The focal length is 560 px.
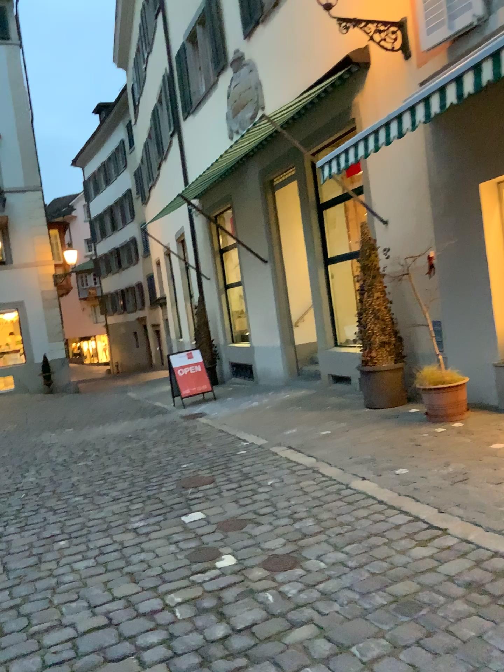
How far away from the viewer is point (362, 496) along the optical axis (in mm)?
3811

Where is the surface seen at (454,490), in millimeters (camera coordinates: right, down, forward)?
(1300, 1037, 3564)

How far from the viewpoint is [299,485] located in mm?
4227

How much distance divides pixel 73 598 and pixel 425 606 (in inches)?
66.9

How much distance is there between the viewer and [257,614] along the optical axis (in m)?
2.47

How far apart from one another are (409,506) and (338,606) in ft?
3.91

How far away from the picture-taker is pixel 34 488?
488cm

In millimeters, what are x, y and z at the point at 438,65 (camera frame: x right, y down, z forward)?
(1288, -1806, 3828)

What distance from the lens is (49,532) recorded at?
148 inches

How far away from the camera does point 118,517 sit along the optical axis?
3951mm

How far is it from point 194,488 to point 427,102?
335cm

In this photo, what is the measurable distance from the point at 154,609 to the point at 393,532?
1372 mm

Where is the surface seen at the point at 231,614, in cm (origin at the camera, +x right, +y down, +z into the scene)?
(-9, 128, 249)

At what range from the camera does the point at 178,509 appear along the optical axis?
3.99 meters

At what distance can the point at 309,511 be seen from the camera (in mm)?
3668

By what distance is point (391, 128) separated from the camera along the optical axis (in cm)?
431
